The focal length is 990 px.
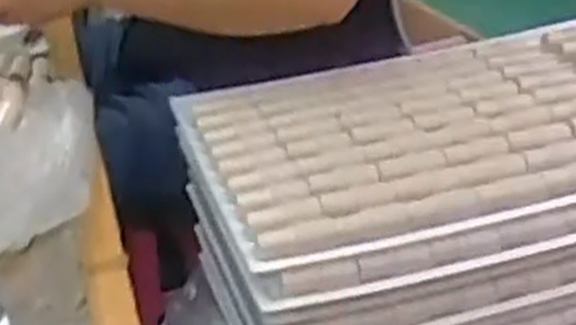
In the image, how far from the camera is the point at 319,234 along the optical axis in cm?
72.5

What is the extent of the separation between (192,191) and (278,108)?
14.4 cm

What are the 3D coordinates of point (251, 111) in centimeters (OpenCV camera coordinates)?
(-3.3, -4.7, 91.2)

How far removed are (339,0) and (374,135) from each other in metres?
0.179

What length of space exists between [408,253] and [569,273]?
149 millimetres

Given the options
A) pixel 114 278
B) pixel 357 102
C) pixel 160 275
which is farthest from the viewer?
pixel 160 275

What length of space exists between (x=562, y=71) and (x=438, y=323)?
0.304 m

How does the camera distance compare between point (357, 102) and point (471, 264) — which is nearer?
point (471, 264)

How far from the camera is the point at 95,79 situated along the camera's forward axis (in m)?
1.154

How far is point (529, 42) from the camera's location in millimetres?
997

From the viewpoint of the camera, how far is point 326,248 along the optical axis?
72.2 centimetres

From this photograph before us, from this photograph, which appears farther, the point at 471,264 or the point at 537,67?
the point at 537,67

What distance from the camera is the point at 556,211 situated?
0.762 m

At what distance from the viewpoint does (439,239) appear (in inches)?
29.10

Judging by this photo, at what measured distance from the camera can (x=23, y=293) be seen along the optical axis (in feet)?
2.331

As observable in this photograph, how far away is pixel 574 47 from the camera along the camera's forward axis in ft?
3.221

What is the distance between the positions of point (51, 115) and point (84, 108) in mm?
46

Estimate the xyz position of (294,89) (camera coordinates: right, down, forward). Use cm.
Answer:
(0.7, -7.0, 94.8)

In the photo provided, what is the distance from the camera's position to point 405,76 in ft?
3.069

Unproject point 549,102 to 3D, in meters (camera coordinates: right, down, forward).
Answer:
(0.233, -0.053, 0.872)

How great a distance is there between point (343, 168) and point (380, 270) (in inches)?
4.02

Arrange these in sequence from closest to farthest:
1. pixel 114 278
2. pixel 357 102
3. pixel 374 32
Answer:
1. pixel 114 278
2. pixel 357 102
3. pixel 374 32

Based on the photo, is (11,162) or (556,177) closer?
(11,162)
